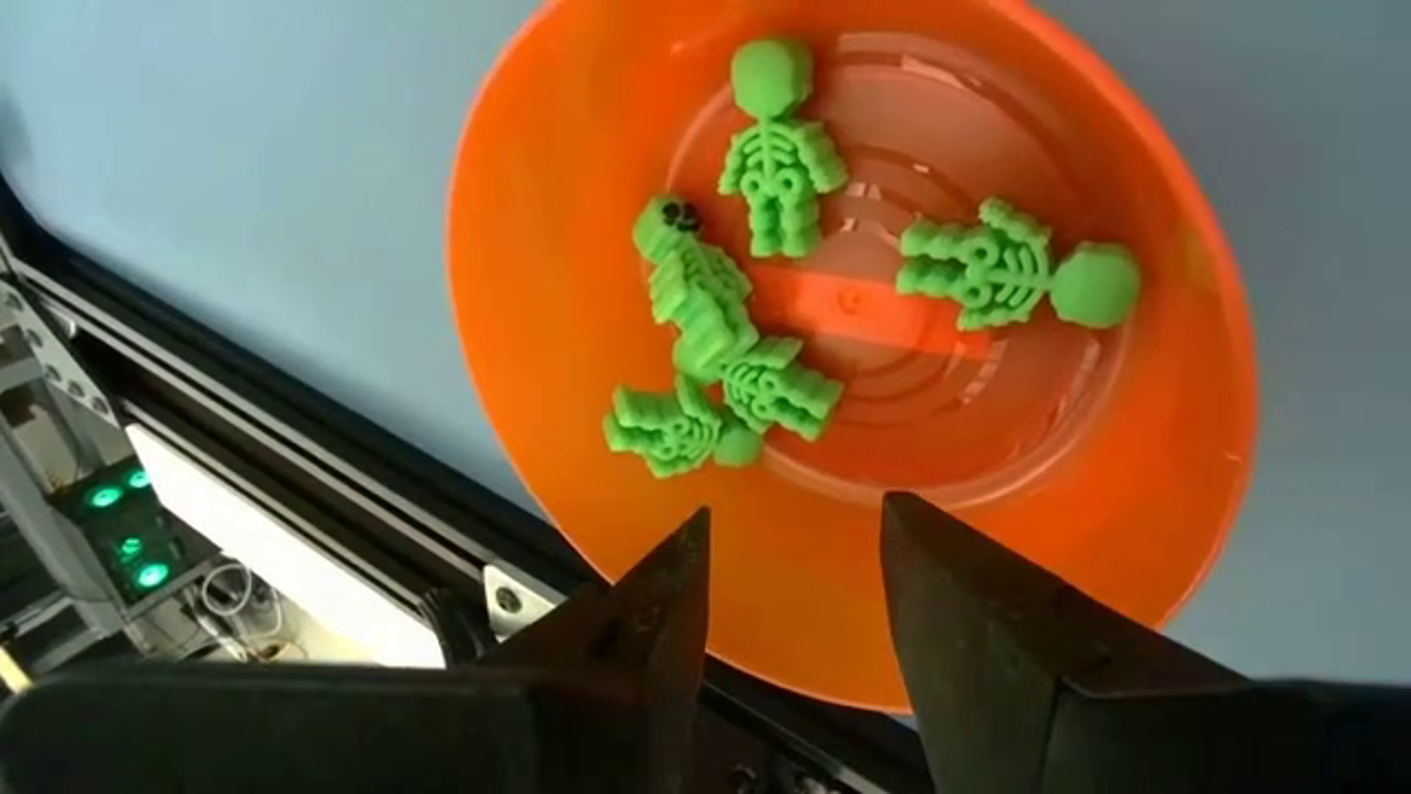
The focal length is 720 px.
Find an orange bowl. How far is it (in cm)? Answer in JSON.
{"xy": [1147, 287], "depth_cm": 10.4}
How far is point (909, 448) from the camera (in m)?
0.142
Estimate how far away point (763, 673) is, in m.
0.138
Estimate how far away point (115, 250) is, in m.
0.287
